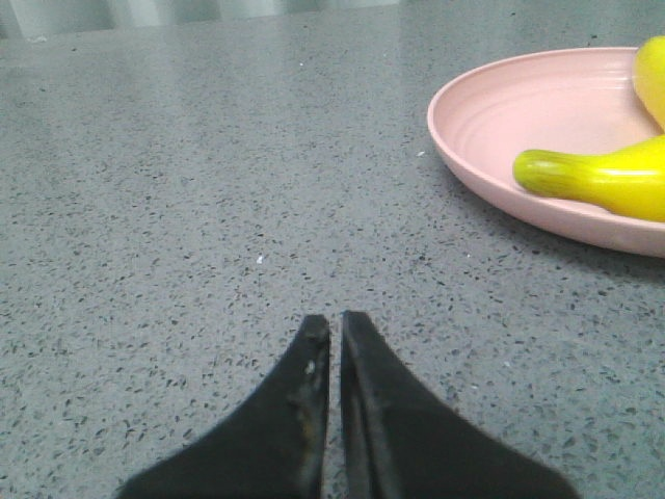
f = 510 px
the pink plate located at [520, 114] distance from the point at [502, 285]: 15.2cm
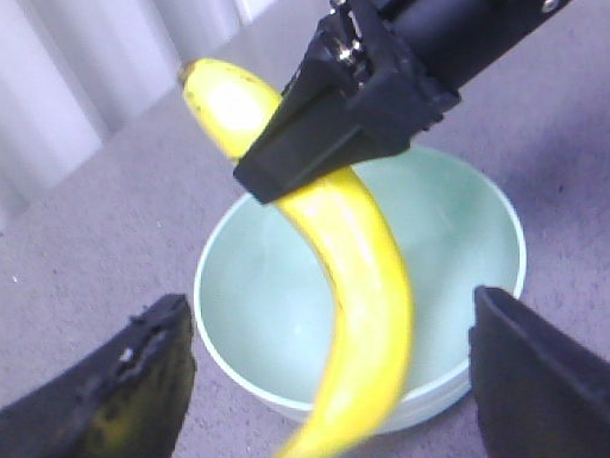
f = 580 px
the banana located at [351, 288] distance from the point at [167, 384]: 17.2cm
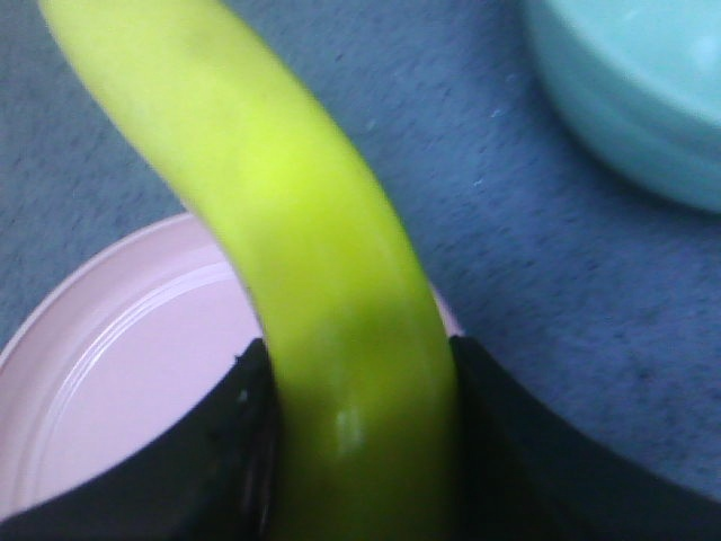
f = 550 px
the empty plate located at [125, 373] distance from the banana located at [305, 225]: 17.1cm
